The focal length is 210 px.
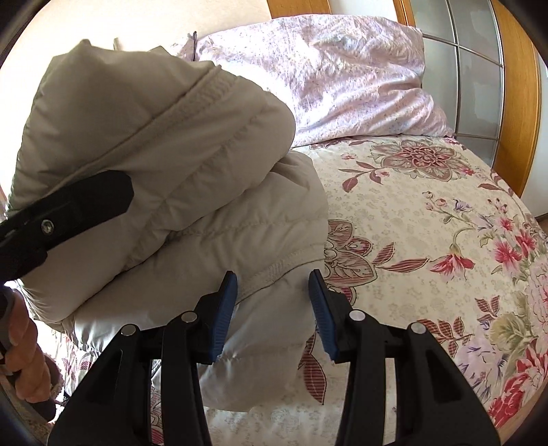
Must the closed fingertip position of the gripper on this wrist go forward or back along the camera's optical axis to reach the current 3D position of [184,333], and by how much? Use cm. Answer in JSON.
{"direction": "back", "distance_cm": 6.4}

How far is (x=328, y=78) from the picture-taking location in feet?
1.072

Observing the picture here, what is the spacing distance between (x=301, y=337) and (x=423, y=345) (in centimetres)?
8.0

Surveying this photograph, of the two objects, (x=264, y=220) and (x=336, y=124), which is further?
(x=336, y=124)

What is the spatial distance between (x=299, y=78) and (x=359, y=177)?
9.04 inches

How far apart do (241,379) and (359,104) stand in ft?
1.434

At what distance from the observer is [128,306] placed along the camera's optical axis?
10.4 cm

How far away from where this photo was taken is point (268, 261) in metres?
0.127

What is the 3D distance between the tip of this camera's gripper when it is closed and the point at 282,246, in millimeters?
23

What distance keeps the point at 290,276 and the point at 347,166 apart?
0.770ft

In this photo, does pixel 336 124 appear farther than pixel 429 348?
Yes

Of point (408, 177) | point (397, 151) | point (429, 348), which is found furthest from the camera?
point (397, 151)

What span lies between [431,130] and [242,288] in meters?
0.483

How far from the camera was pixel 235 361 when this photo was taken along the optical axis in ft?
0.354

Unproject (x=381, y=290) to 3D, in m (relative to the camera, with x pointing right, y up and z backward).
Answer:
(0.088, -0.055, -0.150)

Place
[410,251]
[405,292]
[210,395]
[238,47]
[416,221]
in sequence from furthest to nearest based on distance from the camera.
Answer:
[238,47], [416,221], [410,251], [405,292], [210,395]

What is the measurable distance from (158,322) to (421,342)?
0.136 meters

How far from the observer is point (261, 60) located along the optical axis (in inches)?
13.15

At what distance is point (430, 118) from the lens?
314 mm

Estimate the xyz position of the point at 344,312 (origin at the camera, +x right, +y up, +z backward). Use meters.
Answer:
(0.031, -0.038, -0.081)

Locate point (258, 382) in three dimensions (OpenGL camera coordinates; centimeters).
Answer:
(-0.9, -10.0, -10.5)

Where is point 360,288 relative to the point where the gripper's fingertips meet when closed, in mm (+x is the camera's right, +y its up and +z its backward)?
(70, -17, -28)

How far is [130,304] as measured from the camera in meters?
0.105

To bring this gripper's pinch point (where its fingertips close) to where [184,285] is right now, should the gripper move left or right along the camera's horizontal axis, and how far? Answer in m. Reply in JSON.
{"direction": "left", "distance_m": 0.055}

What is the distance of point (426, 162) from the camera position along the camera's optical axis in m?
0.272

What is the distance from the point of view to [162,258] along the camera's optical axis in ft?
0.394
